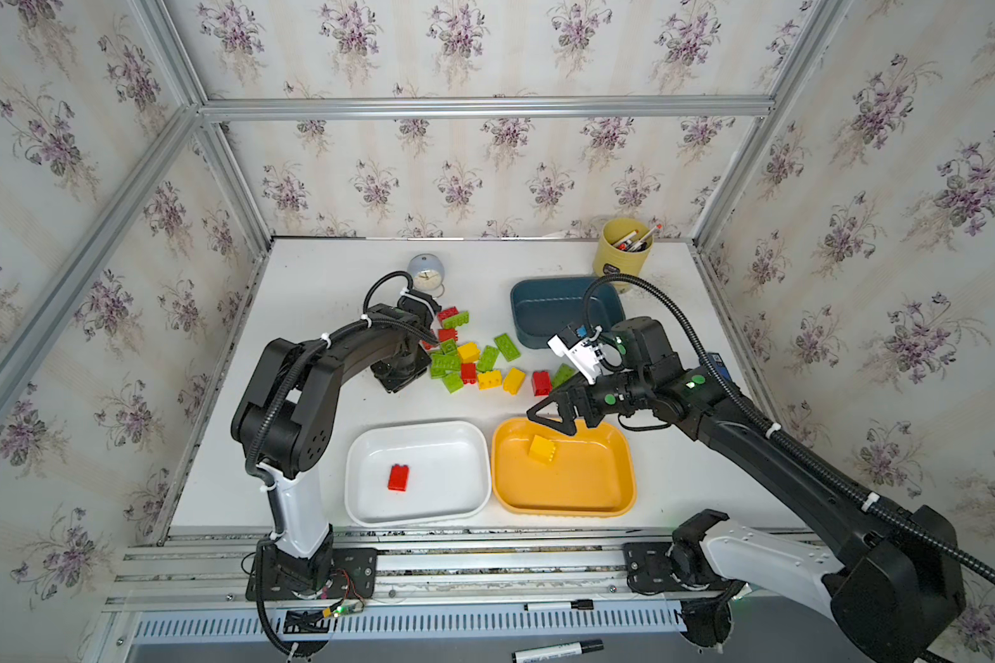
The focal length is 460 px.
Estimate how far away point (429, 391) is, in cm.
96.8
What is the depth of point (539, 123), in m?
1.07
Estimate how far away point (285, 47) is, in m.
0.94
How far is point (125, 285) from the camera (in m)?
0.78
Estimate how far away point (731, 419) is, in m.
0.53
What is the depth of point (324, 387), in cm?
50.2
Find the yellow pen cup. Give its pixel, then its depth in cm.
(624, 244), 109.8 cm
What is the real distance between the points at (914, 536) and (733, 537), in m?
0.25
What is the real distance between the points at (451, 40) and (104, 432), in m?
0.93
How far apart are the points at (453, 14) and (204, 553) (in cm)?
106.5
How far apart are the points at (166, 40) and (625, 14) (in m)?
0.86
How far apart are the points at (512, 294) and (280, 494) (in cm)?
64.1
